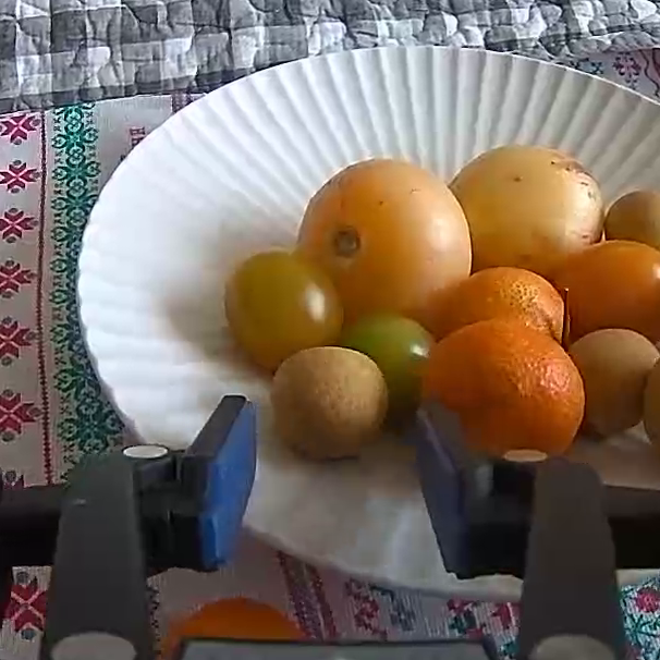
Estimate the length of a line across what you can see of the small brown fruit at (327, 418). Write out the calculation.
Actual size ≈ 2.6 cm
Opposite edges: (327, 347), (327, 461)
Apparent size = 461 − 347 = 114 px
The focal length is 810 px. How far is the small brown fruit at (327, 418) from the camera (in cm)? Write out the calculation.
Depth = focal length × actual size / apparent size = 810 × 2.6 / 114 = 18.5 cm
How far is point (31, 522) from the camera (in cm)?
9.1
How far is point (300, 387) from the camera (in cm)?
17.8
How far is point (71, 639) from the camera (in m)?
0.063
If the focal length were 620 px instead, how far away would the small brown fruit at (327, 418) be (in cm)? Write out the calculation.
Depth = focal length × actual size / apparent size = 620 × 2.6 / 114 = 14.1 cm
